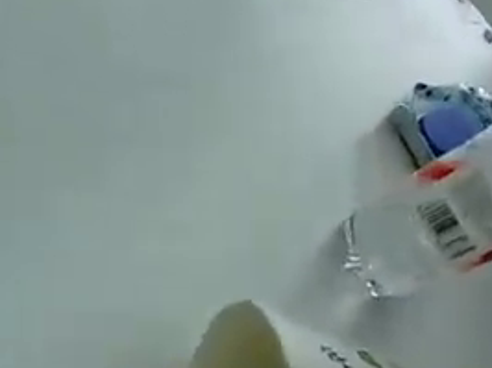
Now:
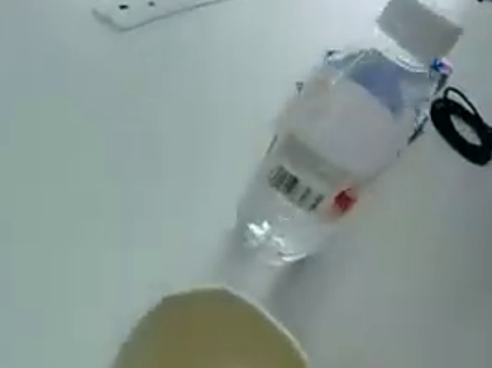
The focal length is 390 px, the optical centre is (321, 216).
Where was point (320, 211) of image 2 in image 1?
[460, 260]
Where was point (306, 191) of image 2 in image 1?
[459, 238]
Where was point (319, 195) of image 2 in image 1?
[471, 245]
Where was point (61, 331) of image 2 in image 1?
[115, 322]
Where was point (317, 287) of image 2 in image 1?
[389, 328]
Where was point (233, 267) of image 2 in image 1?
[321, 289]
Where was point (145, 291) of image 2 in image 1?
[227, 293]
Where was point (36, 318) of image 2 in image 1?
[81, 296]
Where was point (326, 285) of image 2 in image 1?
[397, 328]
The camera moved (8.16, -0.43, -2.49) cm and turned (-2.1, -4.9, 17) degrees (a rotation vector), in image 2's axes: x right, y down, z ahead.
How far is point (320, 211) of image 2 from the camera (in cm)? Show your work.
Match in image 1: (460, 260)
Lens distortion: too large to triangulate
Depth by eye ~ 19.4 cm
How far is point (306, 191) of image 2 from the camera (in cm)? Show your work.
Match in image 1: (459, 238)
Lens distortion: too large to triangulate
Depth by eye ~ 18.5 cm
